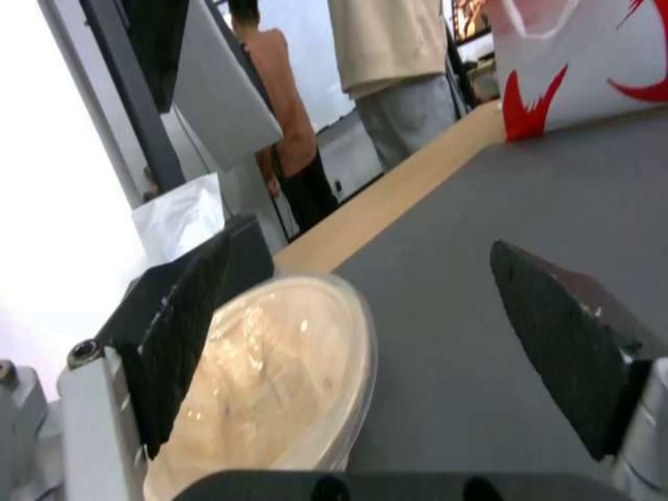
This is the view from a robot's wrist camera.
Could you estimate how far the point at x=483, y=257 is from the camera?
around 35.9 centimetres
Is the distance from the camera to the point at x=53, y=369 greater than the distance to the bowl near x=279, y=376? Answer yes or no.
yes
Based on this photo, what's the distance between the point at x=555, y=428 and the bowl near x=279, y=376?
around 19.3 centimetres
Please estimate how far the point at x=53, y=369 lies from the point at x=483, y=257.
around 65.1 centimetres
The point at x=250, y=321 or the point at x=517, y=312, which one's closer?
the point at x=517, y=312
